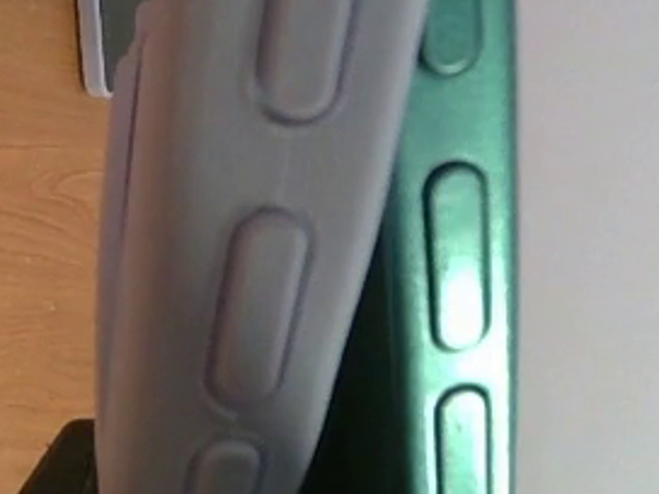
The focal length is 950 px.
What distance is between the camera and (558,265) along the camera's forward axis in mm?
774

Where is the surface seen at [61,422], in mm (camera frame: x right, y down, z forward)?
(-153, 101, 541)

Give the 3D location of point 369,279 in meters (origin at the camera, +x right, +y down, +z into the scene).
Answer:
(0.002, 0.002, 0.053)

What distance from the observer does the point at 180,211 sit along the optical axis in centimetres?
4.4

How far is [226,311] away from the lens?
0.046 m

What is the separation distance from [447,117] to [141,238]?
1.6 centimetres

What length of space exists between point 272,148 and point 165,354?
12mm

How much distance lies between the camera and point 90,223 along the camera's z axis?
52.3 cm

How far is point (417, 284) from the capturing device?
0.053 m

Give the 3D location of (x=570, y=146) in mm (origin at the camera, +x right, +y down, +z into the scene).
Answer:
(182, -79, 771)

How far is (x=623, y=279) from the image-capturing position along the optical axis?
76.7cm

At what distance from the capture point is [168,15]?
0.040 meters

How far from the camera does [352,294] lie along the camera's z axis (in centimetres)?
4.8

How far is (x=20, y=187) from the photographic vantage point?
0.433 m
